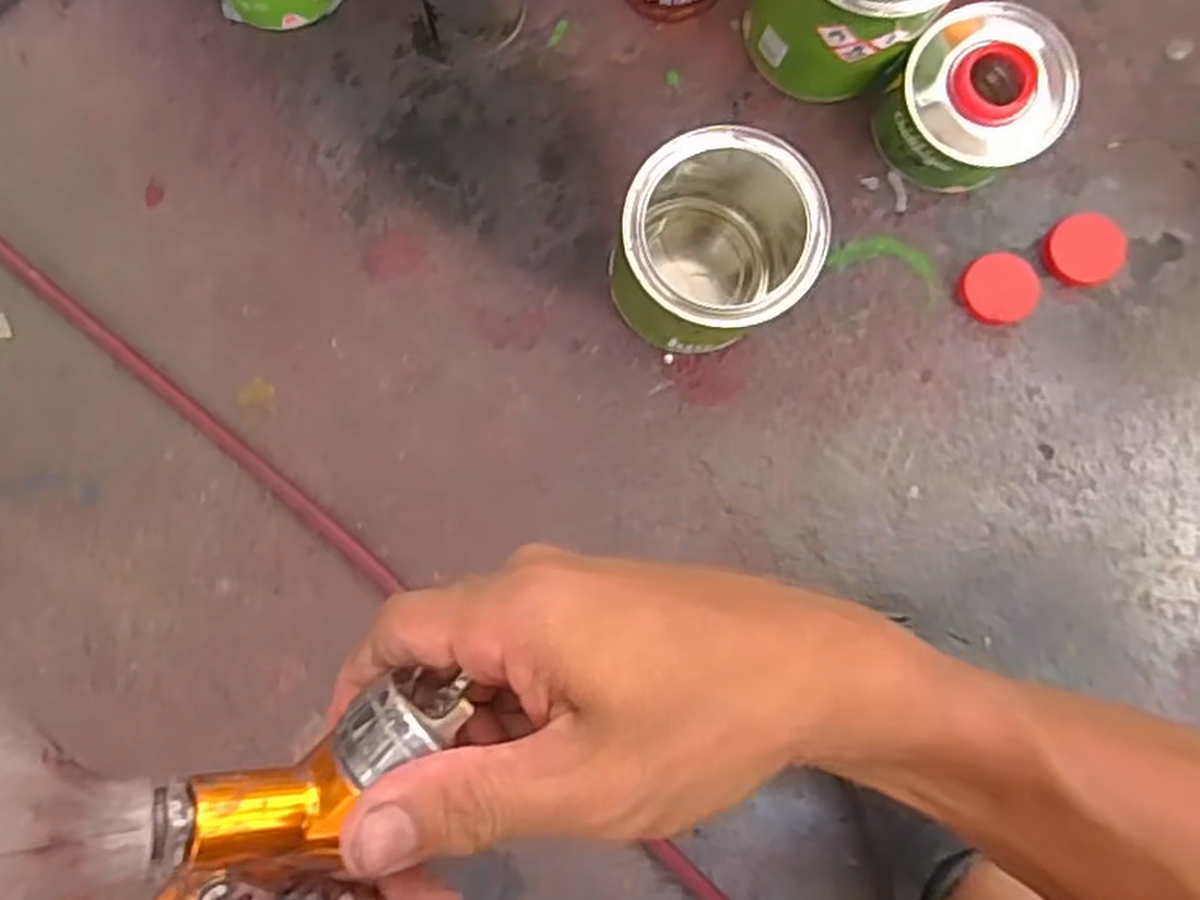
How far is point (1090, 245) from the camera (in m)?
0.56
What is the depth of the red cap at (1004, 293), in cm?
57.2
